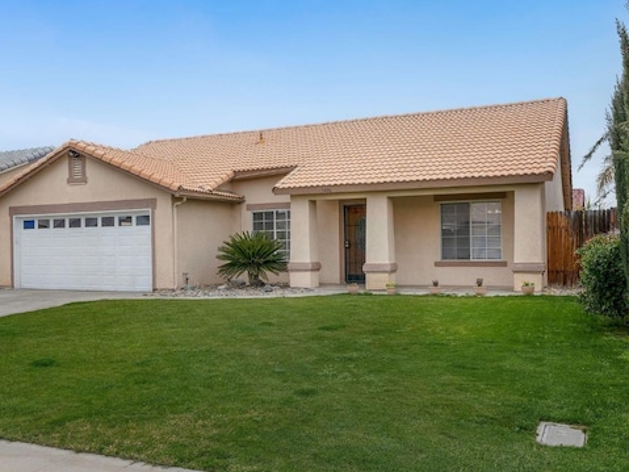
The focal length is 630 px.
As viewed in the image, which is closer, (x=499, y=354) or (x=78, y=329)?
(x=499, y=354)

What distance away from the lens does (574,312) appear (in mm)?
12311

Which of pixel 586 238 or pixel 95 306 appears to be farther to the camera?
pixel 586 238

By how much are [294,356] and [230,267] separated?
10.2 metres

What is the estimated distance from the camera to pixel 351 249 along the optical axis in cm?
1941

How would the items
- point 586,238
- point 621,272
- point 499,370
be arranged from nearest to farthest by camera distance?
point 499,370 → point 621,272 → point 586,238

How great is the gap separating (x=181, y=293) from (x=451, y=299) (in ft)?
24.5

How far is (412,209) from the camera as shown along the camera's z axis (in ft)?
60.8

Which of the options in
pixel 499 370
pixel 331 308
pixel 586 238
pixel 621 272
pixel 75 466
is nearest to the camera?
pixel 75 466

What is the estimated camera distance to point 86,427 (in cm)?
583

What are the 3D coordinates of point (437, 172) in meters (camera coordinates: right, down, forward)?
(3.30, -1.69, 16.98)

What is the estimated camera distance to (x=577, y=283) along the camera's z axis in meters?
17.1

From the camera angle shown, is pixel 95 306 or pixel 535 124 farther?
pixel 535 124

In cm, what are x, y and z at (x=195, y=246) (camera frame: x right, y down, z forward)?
(-364, 32, 1902)

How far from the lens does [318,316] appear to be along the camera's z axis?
12.3 metres

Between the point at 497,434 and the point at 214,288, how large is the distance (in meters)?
14.0

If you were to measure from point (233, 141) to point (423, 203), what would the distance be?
8862 mm

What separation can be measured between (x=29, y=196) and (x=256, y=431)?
691 inches

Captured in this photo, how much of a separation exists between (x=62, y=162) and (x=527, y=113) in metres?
14.8

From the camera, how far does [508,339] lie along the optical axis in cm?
976

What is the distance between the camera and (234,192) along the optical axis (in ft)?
68.9

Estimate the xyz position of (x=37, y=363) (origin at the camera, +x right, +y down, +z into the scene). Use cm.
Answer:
(-384, 177, 856)

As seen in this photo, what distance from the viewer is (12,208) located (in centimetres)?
2071
